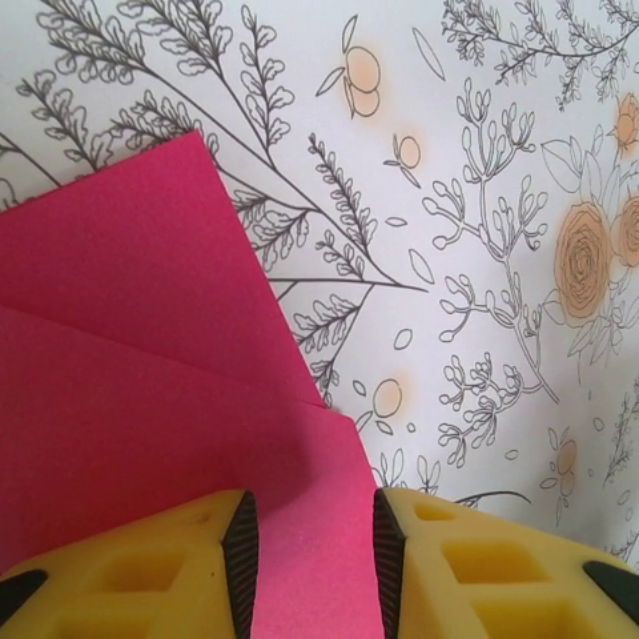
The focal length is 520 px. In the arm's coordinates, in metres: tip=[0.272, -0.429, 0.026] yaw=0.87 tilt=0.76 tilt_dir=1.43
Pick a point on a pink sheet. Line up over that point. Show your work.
Pink sheet: pixel (52, 406)
Going straight down, the gripper lands at: (288, 496)
Offset right in the image: about -0.040 m
Offset up in the image: about 0.025 m
Image right, in the arm's axes = (cos(yaw), sin(yaw)) = (cos(0.87), sin(0.87)) = (0.645, 0.764)
Image up, in the arm's axes = (-sin(yaw), cos(yaw)) = (-0.764, 0.645)
Move = offset right * image right + offset up * image up = -0.040 * (0.645, 0.764) + 0.025 * (-0.764, 0.645) = (-0.045, -0.014) m
Target = tip + move = (0.272, -0.429) + (-0.045, -0.014) = (0.227, -0.443) m
Length of the move = sqrt((-0.045)^2 + (-0.014)^2) = 0.047 m
Lined up before moving (within 0.02 m)? 0.047 >= 0.02, so no
